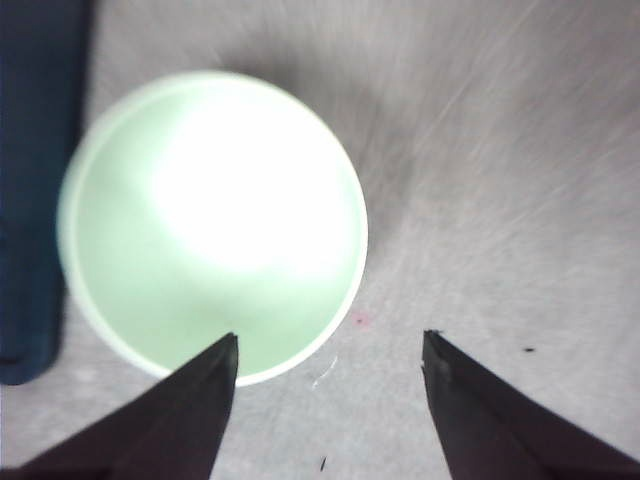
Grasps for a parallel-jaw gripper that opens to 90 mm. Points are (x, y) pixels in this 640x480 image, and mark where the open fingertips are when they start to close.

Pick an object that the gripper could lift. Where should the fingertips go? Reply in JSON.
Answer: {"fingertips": [[241, 169], [264, 66]]}

